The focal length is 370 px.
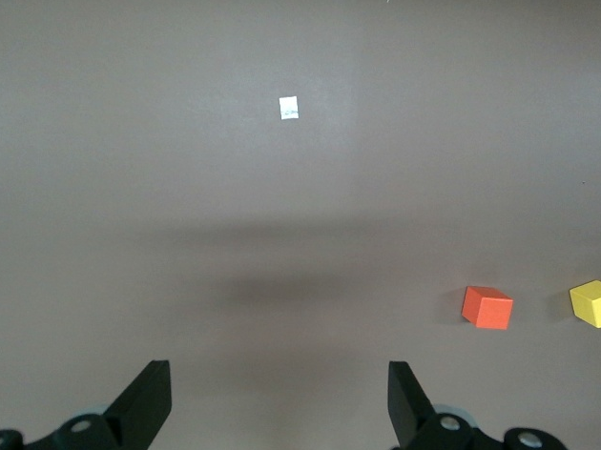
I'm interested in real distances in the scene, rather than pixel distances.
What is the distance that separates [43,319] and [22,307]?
35 mm

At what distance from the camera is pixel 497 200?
1.847ft

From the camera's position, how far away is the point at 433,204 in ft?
1.832

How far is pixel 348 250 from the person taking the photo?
0.564 m

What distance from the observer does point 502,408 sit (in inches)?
25.01

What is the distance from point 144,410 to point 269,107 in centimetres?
45.5

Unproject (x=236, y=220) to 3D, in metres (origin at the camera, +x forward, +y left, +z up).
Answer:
(0.547, 0.095, 0.006)

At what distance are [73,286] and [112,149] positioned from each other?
0.215 m

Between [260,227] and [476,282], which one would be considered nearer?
[260,227]

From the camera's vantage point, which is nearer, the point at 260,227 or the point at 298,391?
the point at 260,227

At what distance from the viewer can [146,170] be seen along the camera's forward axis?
0.526 m

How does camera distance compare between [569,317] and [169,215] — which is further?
[569,317]

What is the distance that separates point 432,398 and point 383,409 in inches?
3.37

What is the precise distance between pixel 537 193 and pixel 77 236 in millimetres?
696

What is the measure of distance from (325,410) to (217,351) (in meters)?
0.209

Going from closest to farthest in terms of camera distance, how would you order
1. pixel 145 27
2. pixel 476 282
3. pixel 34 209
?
pixel 145 27 < pixel 34 209 < pixel 476 282

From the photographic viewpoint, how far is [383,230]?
562 mm

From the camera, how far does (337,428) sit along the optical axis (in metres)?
0.624

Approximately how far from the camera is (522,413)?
0.639 metres

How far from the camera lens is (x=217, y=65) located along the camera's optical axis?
1.655ft

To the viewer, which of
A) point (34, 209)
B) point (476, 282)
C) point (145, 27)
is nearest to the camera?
point (145, 27)

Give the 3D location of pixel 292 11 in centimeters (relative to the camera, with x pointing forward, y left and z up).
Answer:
(49.6, 1.1, 28.6)

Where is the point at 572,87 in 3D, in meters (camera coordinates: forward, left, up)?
(0.535, -0.399, 0.202)
